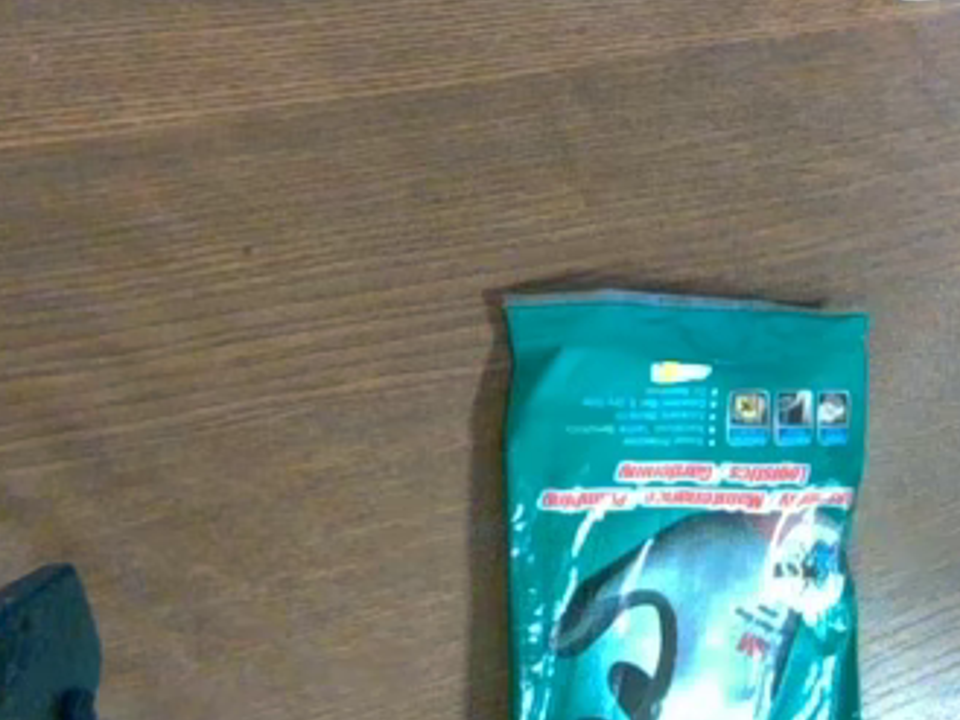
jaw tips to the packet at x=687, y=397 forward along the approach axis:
0.22 m
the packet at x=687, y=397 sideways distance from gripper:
0.04 m right
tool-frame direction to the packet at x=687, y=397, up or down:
down
